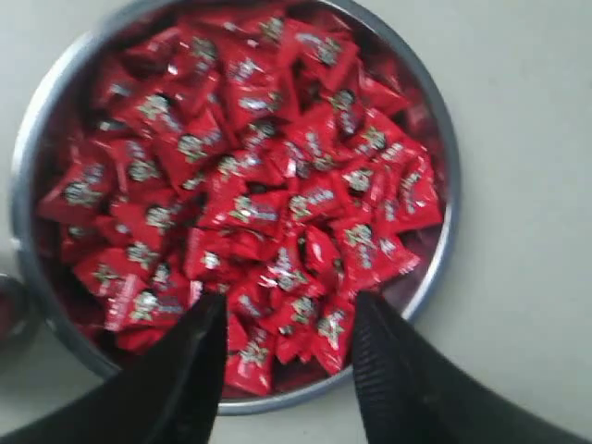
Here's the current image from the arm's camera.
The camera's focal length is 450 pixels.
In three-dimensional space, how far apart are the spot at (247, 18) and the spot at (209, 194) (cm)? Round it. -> 10 cm
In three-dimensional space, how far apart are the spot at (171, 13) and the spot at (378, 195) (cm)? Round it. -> 15 cm
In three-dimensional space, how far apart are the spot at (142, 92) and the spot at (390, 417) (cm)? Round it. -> 21 cm
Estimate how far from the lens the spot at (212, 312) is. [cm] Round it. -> 10 cm
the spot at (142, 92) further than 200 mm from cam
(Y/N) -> Y
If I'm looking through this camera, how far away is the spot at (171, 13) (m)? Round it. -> 0.24 m
